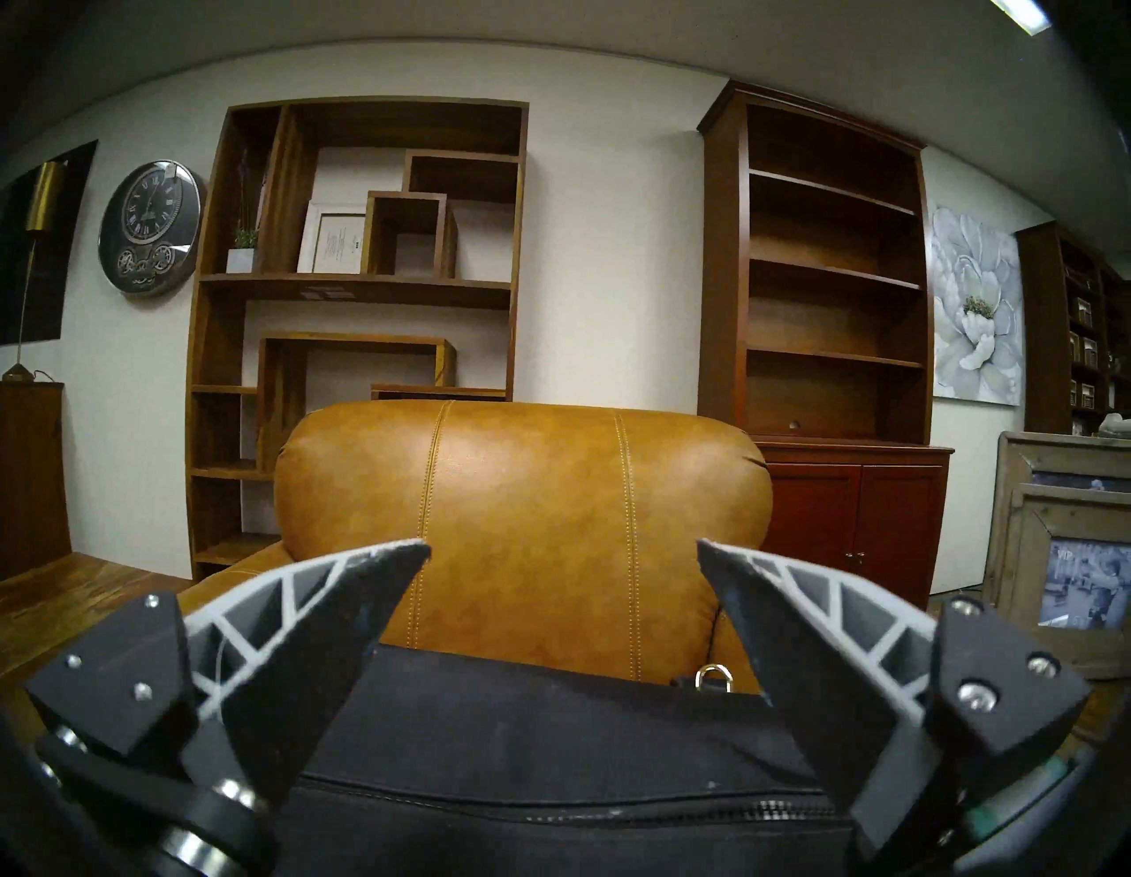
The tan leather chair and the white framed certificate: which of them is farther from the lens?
white framed certificate
